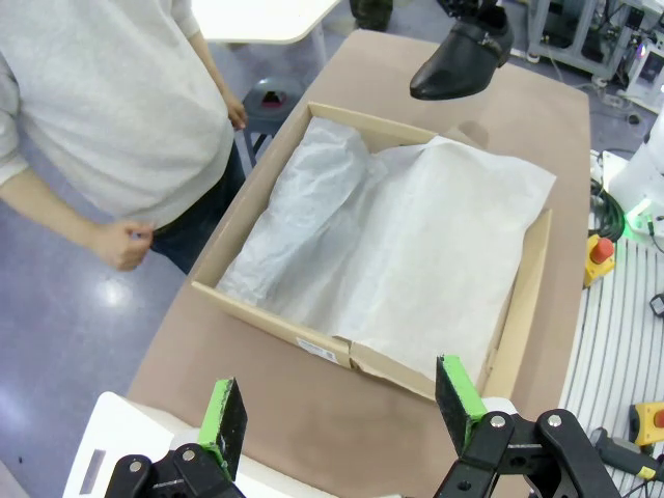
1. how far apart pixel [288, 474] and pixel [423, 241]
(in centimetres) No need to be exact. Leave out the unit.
35
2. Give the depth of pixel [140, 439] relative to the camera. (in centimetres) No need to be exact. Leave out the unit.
40
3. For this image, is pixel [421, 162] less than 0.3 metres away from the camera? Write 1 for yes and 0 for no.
0
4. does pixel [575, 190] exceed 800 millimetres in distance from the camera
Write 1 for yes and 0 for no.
0
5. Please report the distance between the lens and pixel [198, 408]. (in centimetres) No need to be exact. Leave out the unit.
49
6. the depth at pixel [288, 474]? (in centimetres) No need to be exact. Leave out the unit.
44
